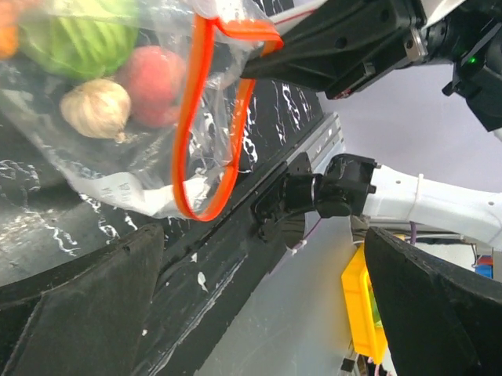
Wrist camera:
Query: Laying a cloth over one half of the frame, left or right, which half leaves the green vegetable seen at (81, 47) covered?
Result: left
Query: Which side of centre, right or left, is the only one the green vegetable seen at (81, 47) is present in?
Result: left
